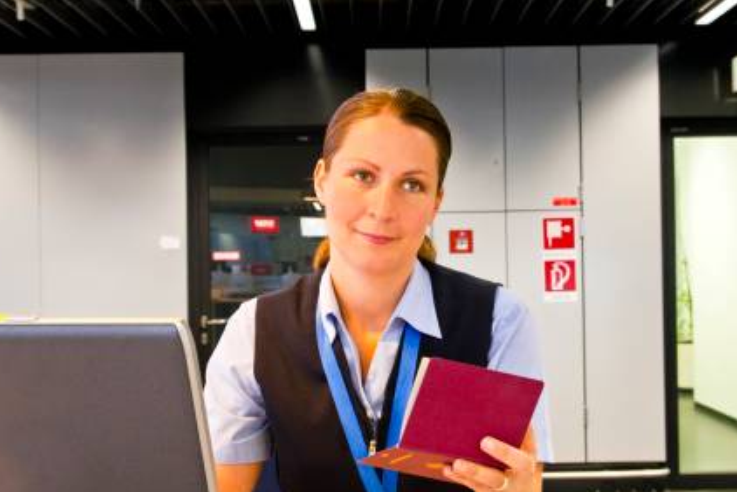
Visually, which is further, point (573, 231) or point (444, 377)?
point (573, 231)

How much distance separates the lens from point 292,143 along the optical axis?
249 inches

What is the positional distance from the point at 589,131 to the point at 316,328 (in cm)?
482

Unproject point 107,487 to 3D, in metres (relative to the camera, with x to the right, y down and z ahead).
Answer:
(-0.27, 0.25, 0.85)

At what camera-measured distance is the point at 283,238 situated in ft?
20.9

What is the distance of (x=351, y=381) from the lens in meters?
1.56

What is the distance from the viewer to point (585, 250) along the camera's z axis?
593cm

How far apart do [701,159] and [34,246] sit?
5086mm

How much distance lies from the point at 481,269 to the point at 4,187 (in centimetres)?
357

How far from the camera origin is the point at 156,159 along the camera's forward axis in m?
6.03

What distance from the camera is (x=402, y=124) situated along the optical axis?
1512 mm

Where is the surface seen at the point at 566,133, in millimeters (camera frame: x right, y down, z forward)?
(1470, -836, 5982)

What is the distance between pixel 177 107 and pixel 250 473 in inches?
189

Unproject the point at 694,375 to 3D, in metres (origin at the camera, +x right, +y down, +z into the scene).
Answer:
(2.68, 1.07, 6.66)

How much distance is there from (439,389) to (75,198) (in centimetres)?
547

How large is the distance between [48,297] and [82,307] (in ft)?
0.87

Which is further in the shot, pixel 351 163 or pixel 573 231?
pixel 573 231

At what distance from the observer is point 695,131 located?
20.1ft

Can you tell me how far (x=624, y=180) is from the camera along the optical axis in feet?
19.5

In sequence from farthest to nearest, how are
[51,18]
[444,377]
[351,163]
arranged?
[51,18]
[351,163]
[444,377]

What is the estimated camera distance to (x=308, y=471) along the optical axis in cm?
157

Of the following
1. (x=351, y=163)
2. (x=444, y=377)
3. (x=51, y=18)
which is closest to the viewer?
(x=444, y=377)
